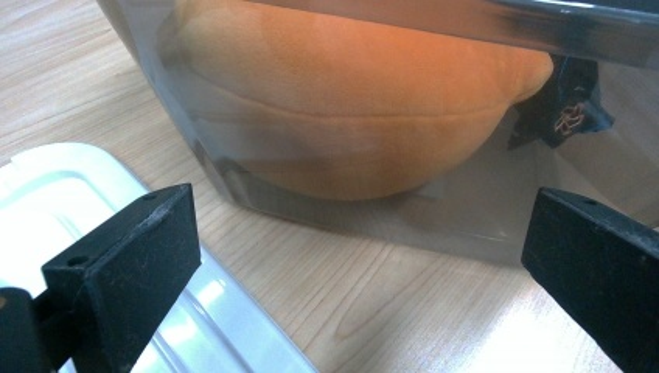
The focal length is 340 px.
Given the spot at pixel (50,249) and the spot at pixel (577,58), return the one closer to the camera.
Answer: spot at pixel (577,58)
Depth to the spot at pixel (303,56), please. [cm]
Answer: 8
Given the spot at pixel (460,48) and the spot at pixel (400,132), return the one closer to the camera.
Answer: spot at pixel (460,48)
